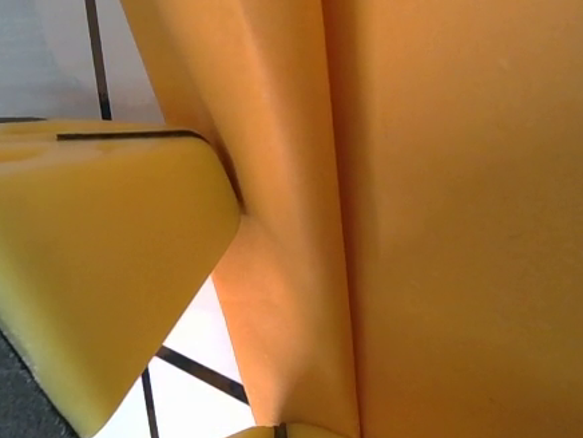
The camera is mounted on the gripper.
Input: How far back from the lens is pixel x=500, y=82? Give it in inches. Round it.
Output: 2 inches.
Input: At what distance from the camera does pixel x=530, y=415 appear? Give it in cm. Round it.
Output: 6 centimeters.
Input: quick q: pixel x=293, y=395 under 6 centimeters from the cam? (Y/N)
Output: N.
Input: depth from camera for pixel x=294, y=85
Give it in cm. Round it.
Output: 6 centimeters.
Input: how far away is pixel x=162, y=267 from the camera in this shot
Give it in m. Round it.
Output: 0.07 meters.
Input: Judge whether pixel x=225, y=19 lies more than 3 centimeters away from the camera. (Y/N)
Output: Y.
